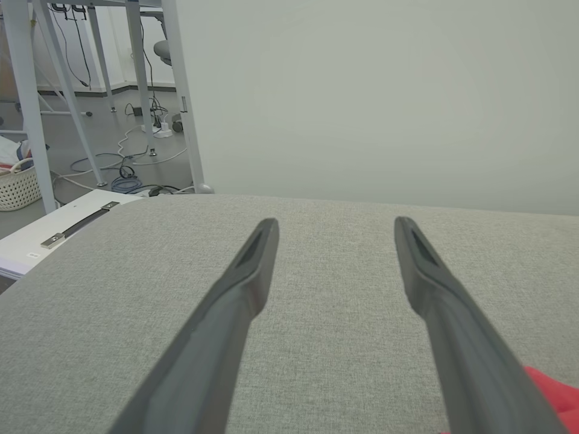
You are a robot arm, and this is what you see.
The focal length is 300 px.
From where the picture was taken, the surface at [125, 106] is about 2424 millimeters away.
From where the picture was taken, the surface at [365, 402] is about 211 millimeters away.
From where the picture was taken, the surface at [550, 44] is about 460 millimeters away.
